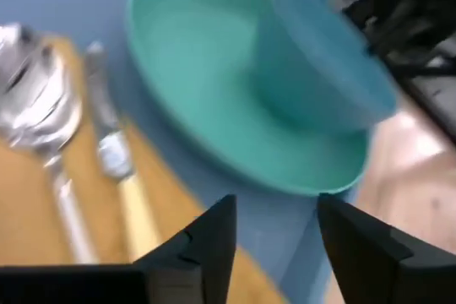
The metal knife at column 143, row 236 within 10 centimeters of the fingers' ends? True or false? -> true
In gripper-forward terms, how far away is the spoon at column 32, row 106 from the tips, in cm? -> around 5.1 centimeters
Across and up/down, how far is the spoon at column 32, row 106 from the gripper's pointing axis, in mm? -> left 129 millimeters, then up 30 millimeters
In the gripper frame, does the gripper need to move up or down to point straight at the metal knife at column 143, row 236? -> down
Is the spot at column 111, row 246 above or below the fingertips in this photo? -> below
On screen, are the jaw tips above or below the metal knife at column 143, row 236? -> above
